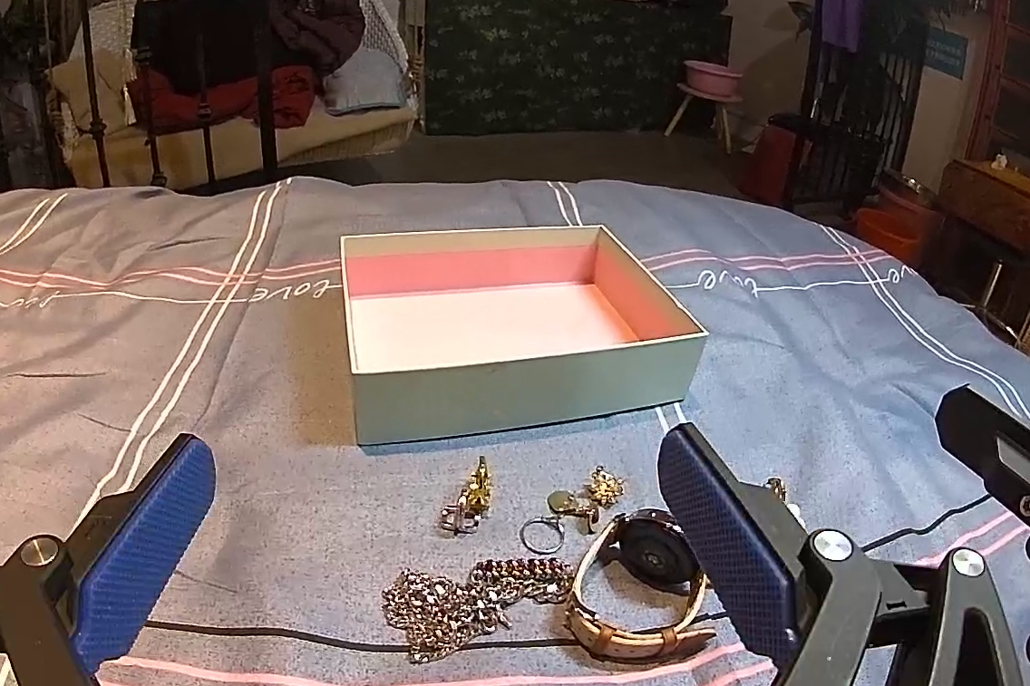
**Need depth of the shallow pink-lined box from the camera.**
The shallow pink-lined box sits about 37.8 centimetres away.

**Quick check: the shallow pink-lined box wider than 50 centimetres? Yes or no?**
No.

